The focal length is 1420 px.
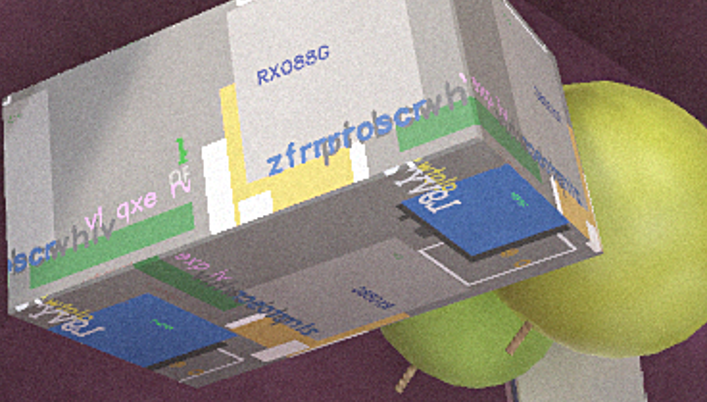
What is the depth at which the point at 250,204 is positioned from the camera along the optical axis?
31.0 centimetres

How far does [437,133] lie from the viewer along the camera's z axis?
0.963 feet

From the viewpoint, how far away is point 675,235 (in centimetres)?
36.3

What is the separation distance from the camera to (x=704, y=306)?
0.378 m
